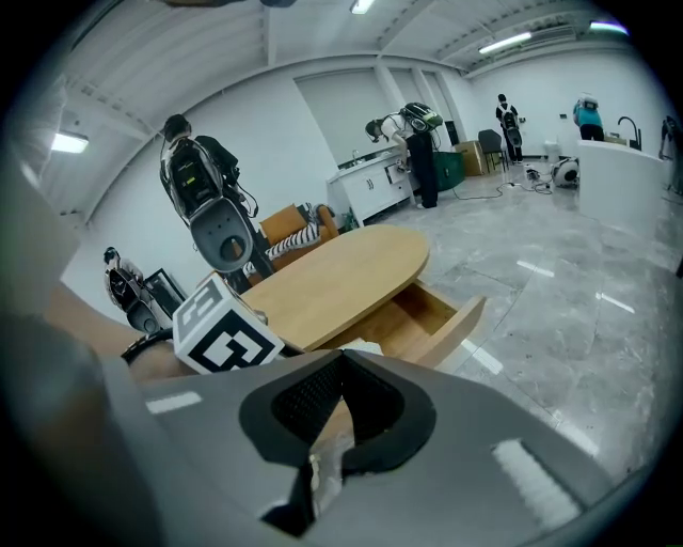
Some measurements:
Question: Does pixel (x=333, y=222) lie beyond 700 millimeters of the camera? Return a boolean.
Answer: True

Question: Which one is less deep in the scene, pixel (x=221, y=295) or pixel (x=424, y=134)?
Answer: Pixel (x=221, y=295).

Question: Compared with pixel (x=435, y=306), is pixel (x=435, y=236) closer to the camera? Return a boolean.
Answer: False

